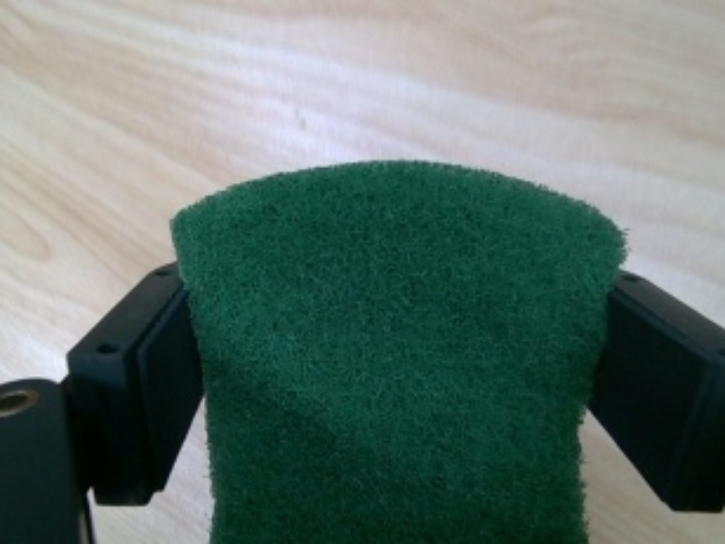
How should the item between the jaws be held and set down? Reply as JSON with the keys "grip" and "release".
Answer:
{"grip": "gentle squeeze from both sides, as it bends easily", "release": "lower it to the table, then open the jaws slowly"}
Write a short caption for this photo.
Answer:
Scouring pad held between gripper jaws
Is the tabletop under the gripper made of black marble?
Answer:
No, it's pale with a wood grain.
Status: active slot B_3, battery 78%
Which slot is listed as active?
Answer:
B_3
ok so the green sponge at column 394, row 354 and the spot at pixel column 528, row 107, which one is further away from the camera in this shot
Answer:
The spot at pixel column 528, row 107.
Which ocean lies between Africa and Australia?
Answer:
The Indian Ocean lies between Africa and Australia.
